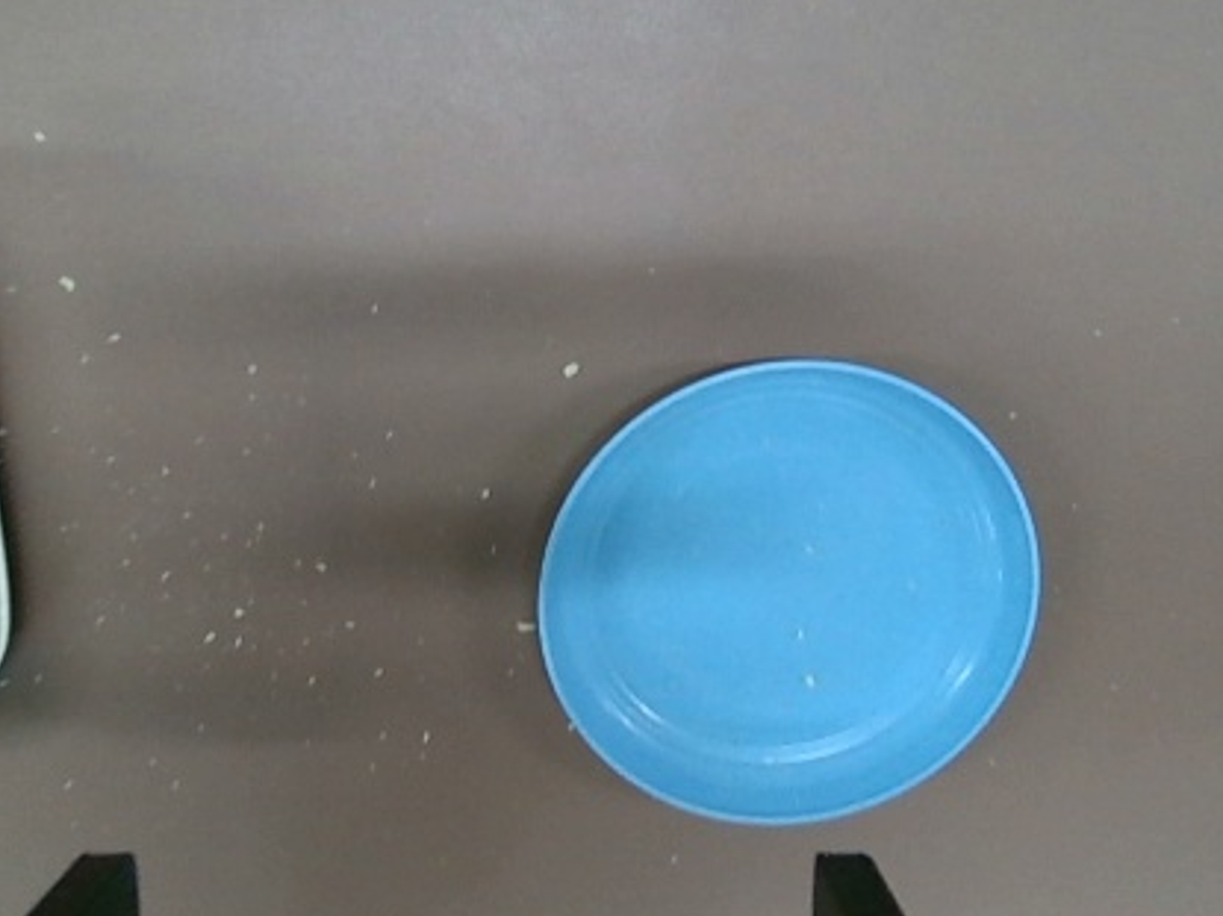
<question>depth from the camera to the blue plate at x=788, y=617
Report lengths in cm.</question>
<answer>47.3cm</answer>
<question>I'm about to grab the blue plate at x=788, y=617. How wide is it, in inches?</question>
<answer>7.8in</answer>
